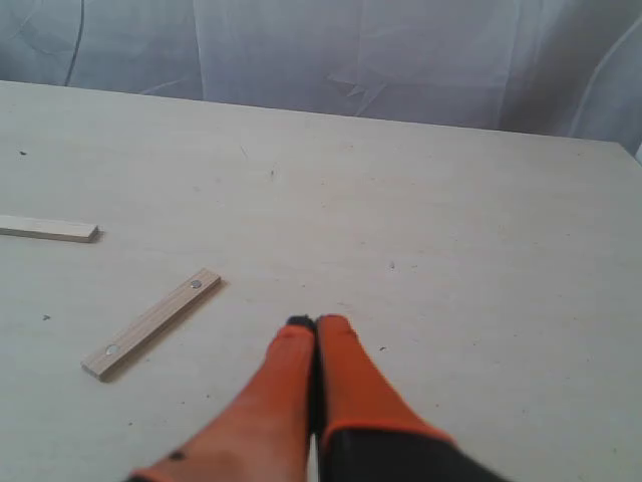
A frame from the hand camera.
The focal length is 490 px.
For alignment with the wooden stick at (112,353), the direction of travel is left.
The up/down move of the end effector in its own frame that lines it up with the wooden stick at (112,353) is 11.9 cm down.
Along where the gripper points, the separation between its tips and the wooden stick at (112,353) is 16.9 cm.
